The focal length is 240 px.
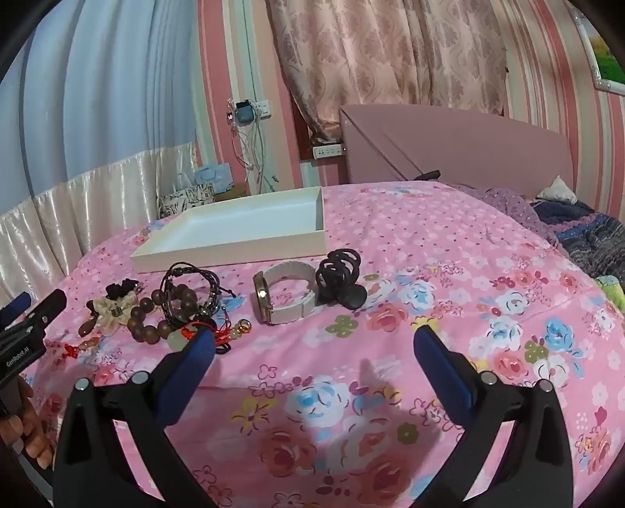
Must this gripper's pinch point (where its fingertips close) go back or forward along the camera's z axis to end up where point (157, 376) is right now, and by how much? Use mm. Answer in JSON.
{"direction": "back", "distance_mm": 68}

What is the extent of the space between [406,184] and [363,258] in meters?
0.38

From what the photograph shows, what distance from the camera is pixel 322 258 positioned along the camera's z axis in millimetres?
305

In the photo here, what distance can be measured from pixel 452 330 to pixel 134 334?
0.991 feet

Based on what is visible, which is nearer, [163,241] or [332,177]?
[163,241]

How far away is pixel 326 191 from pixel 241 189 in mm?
749

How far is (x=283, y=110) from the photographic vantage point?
1.04 meters

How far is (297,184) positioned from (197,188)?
21.71 inches

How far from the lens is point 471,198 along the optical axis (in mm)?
435

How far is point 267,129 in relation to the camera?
42.95 inches

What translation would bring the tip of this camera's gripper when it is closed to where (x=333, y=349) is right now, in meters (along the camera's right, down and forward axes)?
(0.014, 0.035, 0.045)

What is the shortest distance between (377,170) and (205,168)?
2.857 feet

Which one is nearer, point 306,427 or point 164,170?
point 306,427

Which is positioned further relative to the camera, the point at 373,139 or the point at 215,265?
the point at 373,139

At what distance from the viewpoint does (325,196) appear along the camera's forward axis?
0.52 meters

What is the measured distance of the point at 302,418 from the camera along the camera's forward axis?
0.13 meters

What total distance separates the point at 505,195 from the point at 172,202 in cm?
135.0

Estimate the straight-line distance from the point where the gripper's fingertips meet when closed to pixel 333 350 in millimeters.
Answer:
58

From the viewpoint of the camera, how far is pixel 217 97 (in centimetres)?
98.8

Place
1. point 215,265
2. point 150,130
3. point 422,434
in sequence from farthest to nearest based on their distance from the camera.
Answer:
point 150,130, point 215,265, point 422,434

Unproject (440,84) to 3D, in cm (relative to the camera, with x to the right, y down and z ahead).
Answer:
(69.6, -94.0, 92.6)

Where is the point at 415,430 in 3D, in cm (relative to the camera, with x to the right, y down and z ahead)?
(6.1, 10.3, 10.6)

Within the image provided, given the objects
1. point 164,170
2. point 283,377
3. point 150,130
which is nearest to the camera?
point 283,377

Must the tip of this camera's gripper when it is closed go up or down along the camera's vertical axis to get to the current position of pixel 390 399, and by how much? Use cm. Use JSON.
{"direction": "down", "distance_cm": 5.5}

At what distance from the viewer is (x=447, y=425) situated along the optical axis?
102 millimetres

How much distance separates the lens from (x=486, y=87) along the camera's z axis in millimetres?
891

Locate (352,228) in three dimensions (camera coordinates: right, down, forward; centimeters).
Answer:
(5.9, -4.3, 36.2)
